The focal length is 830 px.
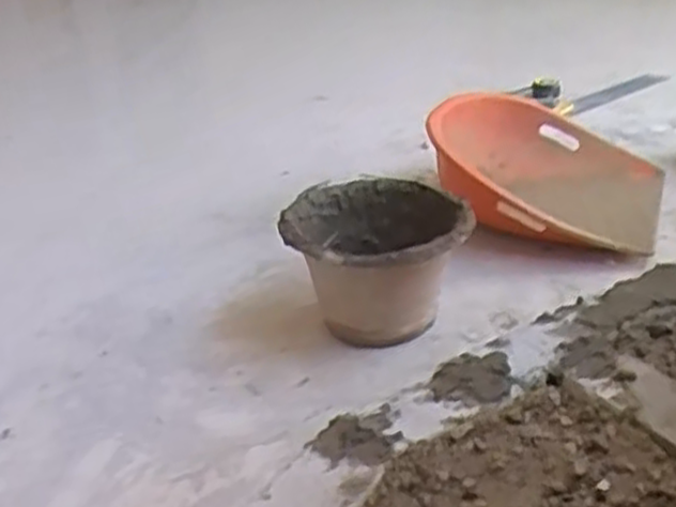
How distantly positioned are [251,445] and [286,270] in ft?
1.276

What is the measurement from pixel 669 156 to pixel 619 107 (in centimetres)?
36.2

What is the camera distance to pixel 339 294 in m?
1.023

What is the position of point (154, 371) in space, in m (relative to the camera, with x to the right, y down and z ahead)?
(-0.240, 0.155, 1.097)

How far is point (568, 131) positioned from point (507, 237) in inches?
15.50

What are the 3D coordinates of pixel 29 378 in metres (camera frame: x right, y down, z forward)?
(-0.404, 0.164, 1.108)

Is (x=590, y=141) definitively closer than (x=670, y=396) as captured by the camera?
No

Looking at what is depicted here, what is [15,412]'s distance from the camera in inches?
40.88

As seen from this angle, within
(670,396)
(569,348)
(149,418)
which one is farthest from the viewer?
(149,418)

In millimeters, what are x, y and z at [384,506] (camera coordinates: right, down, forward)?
(36, 195, 637)

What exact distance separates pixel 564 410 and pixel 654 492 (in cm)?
11.2

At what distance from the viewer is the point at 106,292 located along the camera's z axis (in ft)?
4.199

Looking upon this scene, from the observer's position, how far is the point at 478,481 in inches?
26.16

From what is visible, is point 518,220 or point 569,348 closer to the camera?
point 569,348

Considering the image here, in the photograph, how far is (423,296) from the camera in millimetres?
1046

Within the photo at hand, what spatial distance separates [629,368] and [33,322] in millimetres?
911

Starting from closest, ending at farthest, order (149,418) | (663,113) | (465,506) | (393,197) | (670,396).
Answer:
(465,506)
(670,396)
(149,418)
(393,197)
(663,113)

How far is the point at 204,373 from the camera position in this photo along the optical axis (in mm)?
1078

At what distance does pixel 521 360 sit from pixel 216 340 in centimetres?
49.7

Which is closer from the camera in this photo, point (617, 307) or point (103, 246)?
point (617, 307)

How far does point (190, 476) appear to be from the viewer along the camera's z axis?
0.902 meters

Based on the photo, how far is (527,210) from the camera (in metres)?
1.261

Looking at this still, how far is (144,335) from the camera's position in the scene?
117.5 cm
